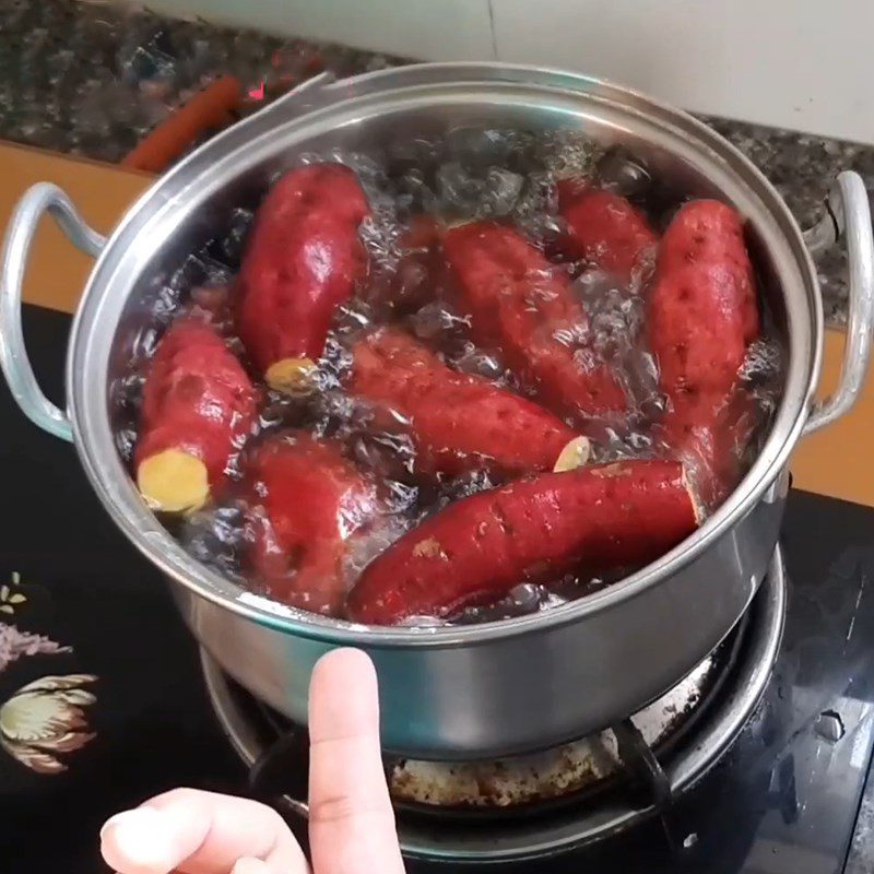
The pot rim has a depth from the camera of 623 mm.
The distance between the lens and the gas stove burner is 760 mm.
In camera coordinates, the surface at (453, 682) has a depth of 652 mm.
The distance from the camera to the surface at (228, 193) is 800 mm.
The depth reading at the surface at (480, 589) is 691 mm.
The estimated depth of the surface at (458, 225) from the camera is 802 mm.
